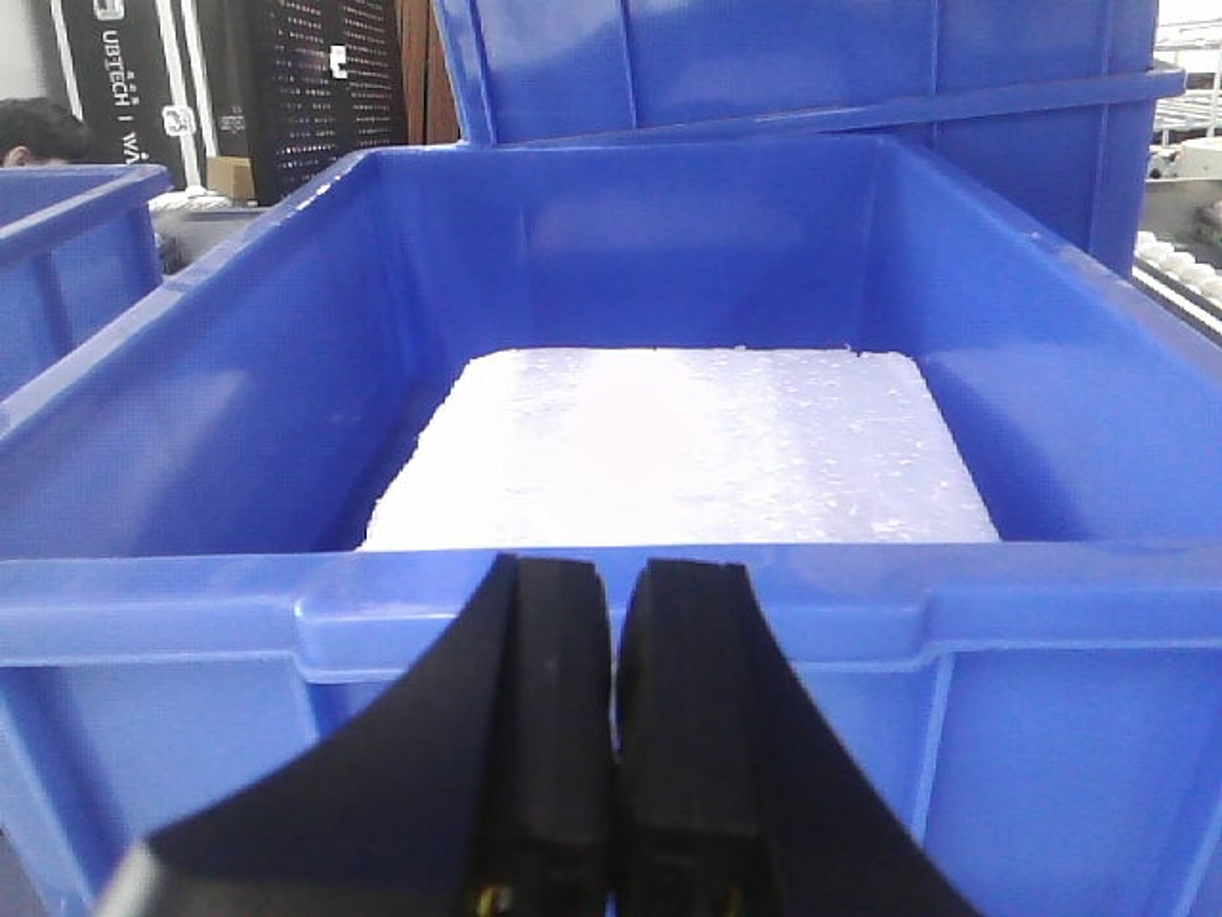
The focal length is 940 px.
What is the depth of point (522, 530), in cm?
36.4
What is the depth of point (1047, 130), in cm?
59.5
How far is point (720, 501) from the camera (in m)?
0.376
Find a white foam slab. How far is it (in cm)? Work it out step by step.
Position in the image: (686, 447)
Edges: (415, 449), (954, 442)
Size in pixels = √((954 − 415)² + (449 − 442)²) = 539 px
Real size ≈ 23.8 cm
Depth = focal length × real size ÷ size in pixels = 940 × 23.8 ÷ 539 = 41.5 cm
